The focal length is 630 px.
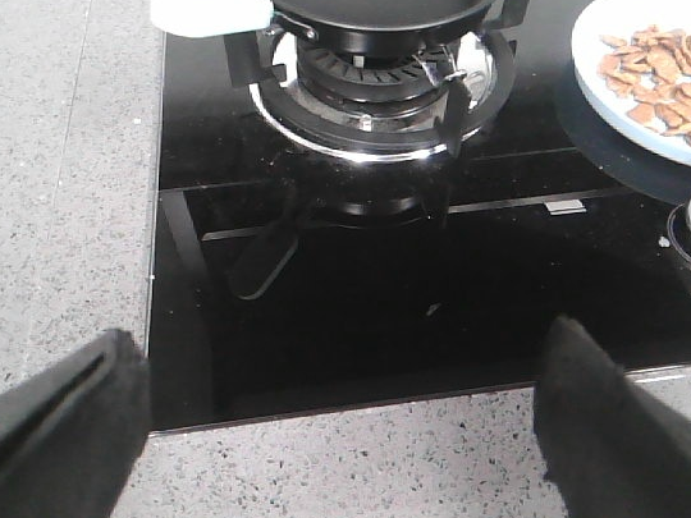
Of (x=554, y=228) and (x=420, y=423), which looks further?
(x=554, y=228)

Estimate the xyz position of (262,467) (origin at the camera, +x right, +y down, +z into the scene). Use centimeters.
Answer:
(-3.7, 9.3, 28.6)

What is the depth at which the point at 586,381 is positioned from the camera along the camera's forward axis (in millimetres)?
92

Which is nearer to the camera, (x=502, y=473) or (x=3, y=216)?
(x=502, y=473)

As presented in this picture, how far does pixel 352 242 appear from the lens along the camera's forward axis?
0.355 m

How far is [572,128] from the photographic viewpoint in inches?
16.05

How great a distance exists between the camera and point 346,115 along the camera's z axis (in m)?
0.393

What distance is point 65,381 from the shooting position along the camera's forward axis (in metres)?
0.082

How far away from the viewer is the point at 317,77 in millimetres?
391

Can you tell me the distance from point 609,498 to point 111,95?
42.2 centimetres

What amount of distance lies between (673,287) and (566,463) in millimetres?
280

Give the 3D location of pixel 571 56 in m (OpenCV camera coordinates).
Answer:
(0.164, -0.147, 0.451)

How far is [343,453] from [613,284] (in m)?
0.170

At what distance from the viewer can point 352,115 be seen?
0.392 meters

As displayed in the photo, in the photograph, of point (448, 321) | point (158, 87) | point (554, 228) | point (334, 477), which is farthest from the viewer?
point (158, 87)

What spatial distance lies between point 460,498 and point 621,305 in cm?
13.5

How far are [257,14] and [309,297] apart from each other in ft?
0.474

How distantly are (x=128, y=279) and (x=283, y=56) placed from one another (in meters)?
0.178

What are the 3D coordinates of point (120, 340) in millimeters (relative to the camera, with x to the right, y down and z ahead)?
(-34, 12, 96)

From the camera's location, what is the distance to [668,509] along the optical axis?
0.241ft

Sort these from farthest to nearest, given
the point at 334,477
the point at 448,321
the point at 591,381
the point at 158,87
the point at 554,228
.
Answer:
the point at 158,87 → the point at 554,228 → the point at 448,321 → the point at 334,477 → the point at 591,381

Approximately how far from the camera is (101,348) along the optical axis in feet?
0.302

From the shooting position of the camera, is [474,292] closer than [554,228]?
Yes
